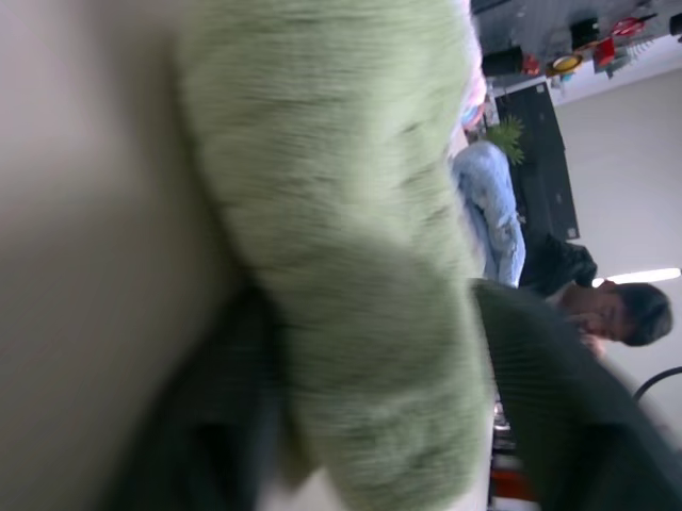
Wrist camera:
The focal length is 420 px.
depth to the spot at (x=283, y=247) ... 78 mm
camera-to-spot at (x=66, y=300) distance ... 63 mm
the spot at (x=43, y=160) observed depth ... 60 mm
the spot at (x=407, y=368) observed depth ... 85 mm
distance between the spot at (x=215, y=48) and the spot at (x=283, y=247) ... 37 mm
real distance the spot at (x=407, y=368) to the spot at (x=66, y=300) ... 62 mm
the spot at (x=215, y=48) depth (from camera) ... 72 mm
